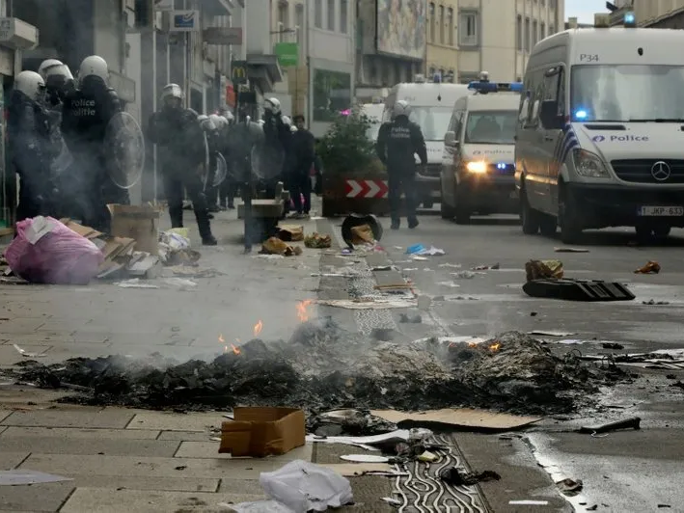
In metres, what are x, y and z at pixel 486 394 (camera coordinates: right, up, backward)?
(0.62, -0.59, -6.82)

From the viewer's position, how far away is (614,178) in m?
19.6

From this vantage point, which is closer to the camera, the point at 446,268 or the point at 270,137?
the point at 446,268

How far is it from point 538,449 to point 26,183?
1063 cm

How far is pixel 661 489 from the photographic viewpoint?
5.06 m

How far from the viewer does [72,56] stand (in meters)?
15.6

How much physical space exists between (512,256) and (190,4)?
76.0ft

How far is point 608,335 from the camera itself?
380 inches

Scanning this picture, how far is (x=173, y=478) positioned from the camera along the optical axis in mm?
5022

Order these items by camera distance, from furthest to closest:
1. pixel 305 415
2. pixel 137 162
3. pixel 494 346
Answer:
pixel 137 162 > pixel 494 346 > pixel 305 415

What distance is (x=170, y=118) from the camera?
18.1 m

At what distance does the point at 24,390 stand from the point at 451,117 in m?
22.2

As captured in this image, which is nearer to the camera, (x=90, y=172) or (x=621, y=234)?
(x=90, y=172)

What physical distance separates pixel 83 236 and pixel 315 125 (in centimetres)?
5312

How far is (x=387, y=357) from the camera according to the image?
285 inches

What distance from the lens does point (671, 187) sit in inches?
771

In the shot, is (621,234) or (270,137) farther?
(270,137)

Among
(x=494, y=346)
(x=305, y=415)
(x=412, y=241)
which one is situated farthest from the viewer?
(x=412, y=241)

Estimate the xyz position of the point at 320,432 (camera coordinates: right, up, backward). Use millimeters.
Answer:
(-79, -658, -5973)

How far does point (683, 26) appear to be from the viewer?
48.8 meters

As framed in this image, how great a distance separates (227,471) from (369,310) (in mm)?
6017

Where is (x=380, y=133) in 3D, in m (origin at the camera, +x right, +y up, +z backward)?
(0.59, 1.87, -24.23)

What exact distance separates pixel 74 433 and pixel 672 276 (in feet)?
32.5
